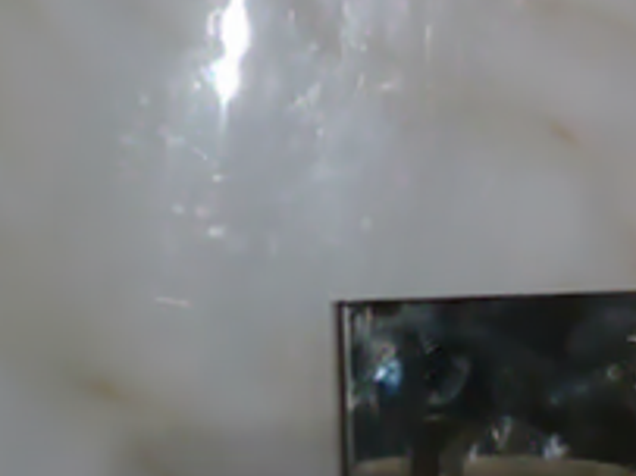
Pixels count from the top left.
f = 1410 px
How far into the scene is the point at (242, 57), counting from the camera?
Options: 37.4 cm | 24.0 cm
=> 37.4 cm
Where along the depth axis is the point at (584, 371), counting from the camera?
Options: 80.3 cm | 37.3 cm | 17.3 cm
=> 37.3 cm
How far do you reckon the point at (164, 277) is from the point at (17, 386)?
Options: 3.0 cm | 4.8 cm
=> 4.8 cm
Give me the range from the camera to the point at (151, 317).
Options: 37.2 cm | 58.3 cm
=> 37.2 cm
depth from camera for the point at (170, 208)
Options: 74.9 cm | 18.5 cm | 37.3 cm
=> 37.3 cm
